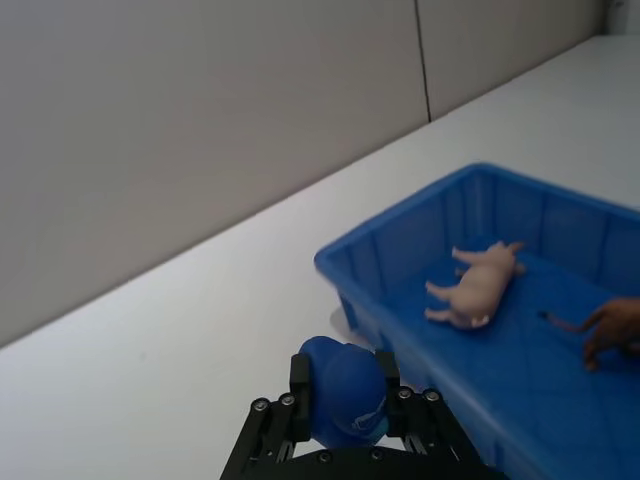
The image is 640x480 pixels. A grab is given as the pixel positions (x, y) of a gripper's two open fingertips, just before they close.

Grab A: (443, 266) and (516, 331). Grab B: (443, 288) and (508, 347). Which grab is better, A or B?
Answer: B

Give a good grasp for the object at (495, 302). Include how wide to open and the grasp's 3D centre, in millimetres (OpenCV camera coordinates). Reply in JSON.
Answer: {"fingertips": [[441, 284], [517, 347]], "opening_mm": 79, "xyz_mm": [114, 58, 292]}

